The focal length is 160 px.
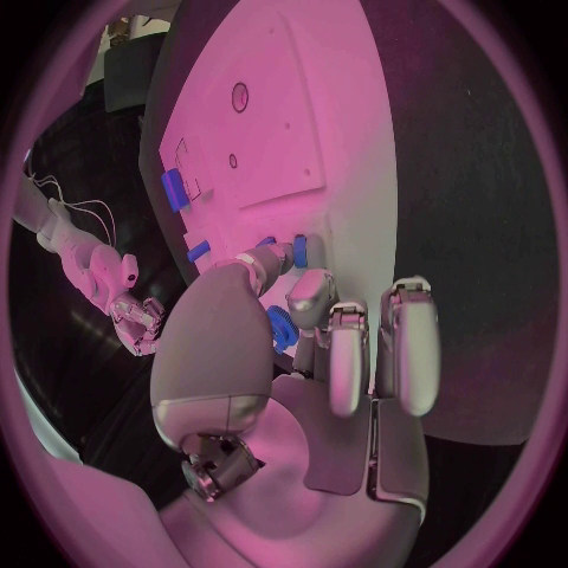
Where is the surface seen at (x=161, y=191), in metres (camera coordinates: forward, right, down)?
(0.322, -0.327, -0.198)

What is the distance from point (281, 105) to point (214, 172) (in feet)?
0.395

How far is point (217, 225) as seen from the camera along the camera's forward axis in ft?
0.752

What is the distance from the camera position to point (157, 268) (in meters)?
0.936

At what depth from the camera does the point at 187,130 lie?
0.159m

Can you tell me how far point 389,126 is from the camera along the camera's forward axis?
0.066 metres

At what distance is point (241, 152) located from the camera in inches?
5.09

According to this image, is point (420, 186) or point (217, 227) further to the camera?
point (217, 227)

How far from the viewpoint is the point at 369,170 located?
0.288 ft

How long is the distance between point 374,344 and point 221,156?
0.778 ft

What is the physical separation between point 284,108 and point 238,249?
0.161m

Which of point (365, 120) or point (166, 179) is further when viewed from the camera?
point (166, 179)

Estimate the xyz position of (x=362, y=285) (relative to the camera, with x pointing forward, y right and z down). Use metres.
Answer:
(0.135, 0.069, 0.001)

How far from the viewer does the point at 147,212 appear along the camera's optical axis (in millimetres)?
778

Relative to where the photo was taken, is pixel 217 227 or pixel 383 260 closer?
pixel 383 260

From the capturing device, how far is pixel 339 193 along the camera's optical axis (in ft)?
0.356

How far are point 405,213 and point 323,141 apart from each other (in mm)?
69

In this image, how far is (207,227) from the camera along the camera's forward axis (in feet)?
0.777

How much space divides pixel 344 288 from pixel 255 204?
0.116m

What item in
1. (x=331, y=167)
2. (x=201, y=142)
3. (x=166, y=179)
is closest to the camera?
(x=331, y=167)

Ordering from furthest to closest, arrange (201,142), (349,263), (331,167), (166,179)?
(166,179) → (201,142) → (349,263) → (331,167)

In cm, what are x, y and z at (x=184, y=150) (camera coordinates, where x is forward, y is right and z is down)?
(16.0, -13.5, -14.3)

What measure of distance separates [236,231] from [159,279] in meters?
1.137
